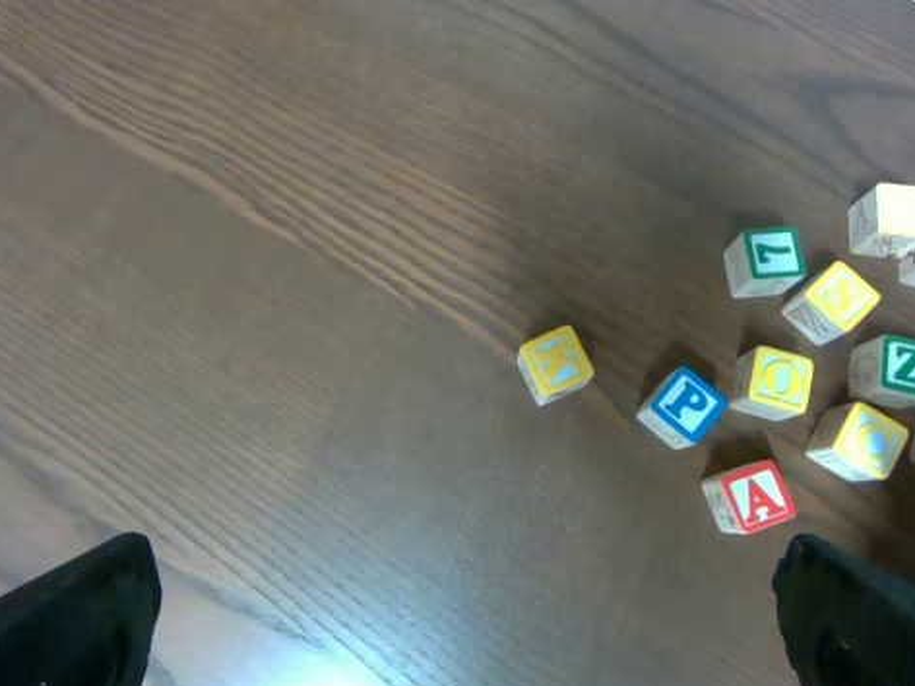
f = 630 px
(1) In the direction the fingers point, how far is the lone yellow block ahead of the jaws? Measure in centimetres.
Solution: I'd say 22.2cm.
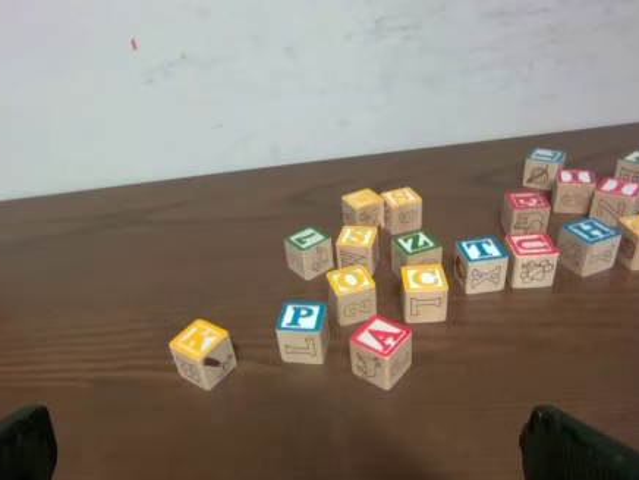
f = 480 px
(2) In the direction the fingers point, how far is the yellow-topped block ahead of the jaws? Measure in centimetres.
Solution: I'd say 17.9cm.
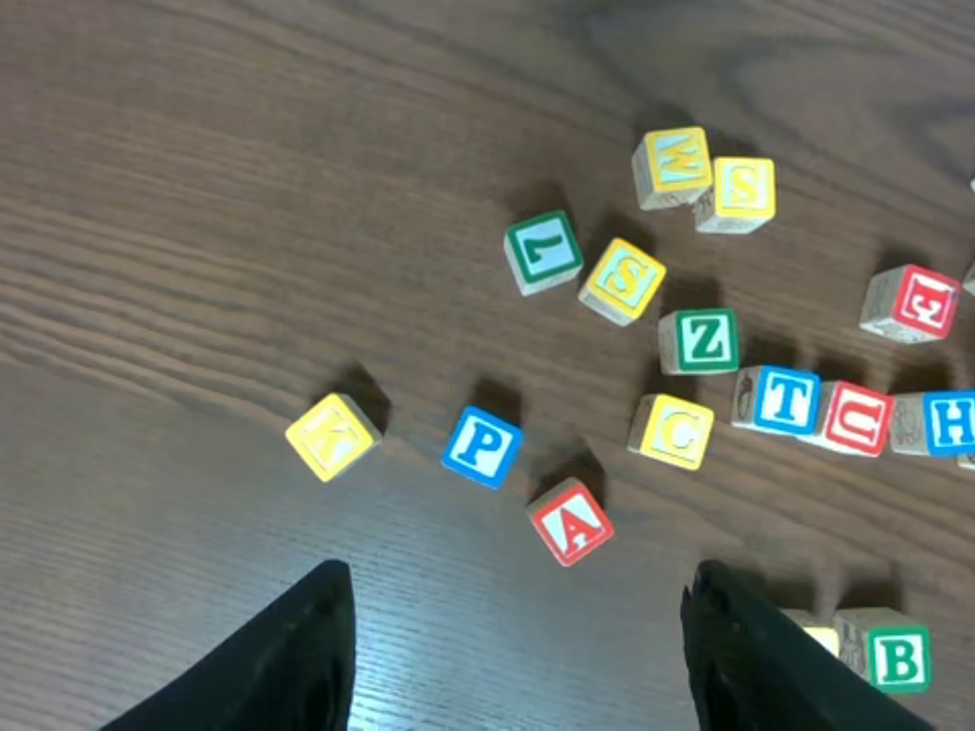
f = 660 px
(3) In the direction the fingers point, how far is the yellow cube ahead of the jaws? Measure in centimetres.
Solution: I'd say 18.8cm.
